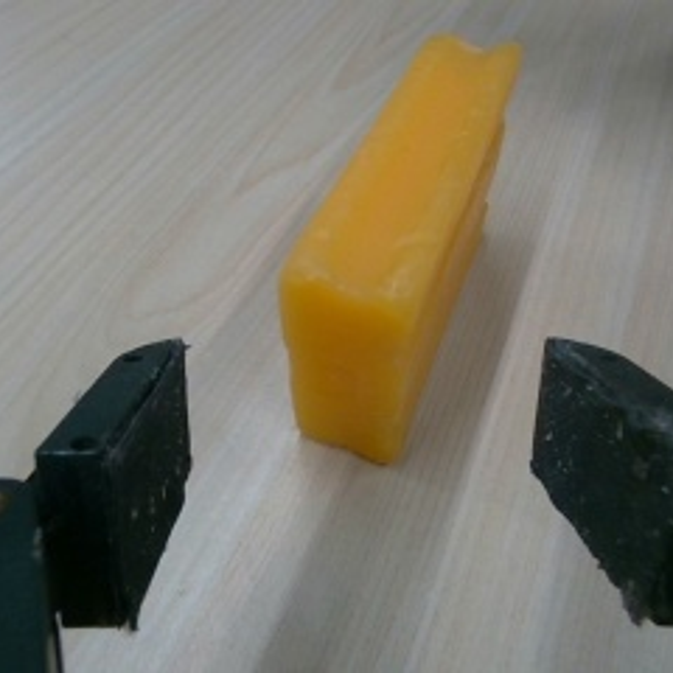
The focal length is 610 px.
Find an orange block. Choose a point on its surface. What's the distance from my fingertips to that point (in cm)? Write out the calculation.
Where the fingertips would meet: at (366, 377), depth ≈ 11.4 cm
Orange block: at (393, 259), depth ≈ 12.8 cm
Ahead = object depth - fingertip depth = 12.8 - 11.4 = 1.4 cm
Right of the fingertips ≈ 0.7 cm
Down from the fingertips ≈ -2.4 cm
Distance = √(ahead² + right² + down²) = √(1.4² + 0.7² + (-2.4)²) = 2.9 cm
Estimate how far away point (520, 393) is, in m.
0.186
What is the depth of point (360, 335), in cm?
12.9
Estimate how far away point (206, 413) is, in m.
0.183
